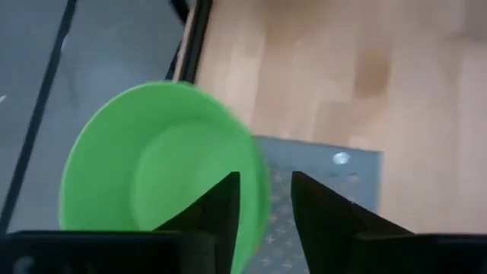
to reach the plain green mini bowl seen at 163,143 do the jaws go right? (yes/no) no
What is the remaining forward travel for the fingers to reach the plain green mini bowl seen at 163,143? 57 mm
